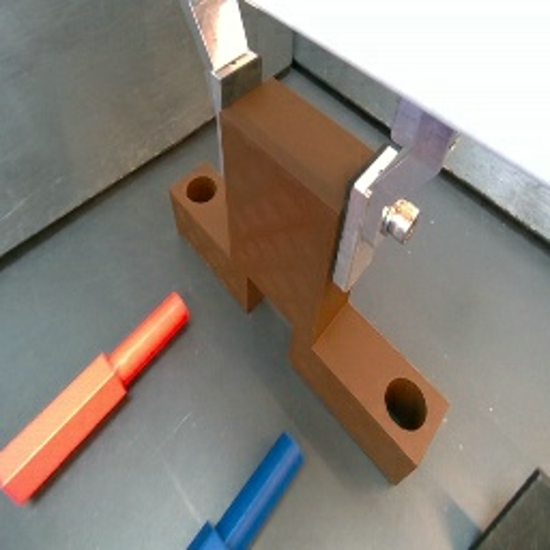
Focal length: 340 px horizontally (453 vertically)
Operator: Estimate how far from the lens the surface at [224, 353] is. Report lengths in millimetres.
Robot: Depth: 197 mm.
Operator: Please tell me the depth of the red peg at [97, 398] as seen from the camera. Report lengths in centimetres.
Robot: 16.4 cm or so.
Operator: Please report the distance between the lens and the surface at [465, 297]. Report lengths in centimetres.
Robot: The depth is 22.1 cm.
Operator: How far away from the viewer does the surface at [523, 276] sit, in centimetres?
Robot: Somewhere near 23.2 cm.
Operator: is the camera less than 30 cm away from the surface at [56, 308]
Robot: yes
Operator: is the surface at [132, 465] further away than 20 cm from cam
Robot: no
